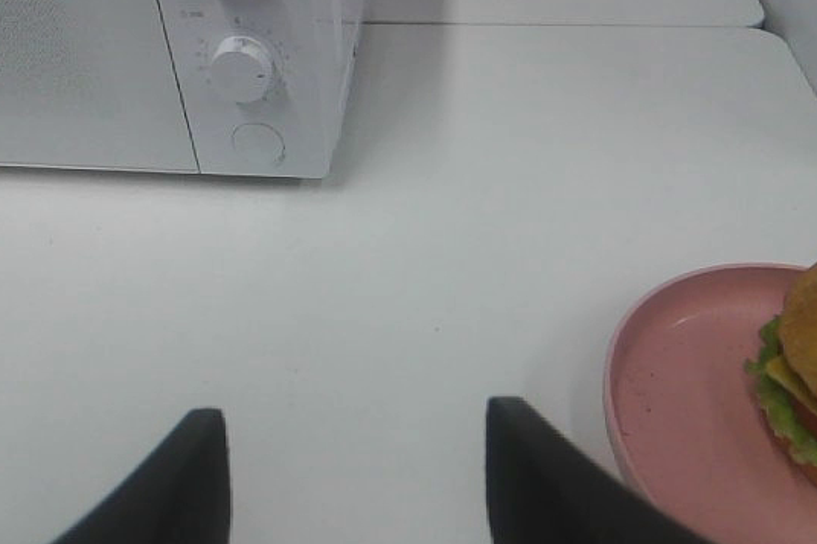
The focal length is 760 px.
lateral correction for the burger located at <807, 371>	right: 21.4 cm
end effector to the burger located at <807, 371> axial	20.4 cm
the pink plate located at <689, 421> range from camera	40.0 cm
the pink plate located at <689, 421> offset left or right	right: 18.3 cm
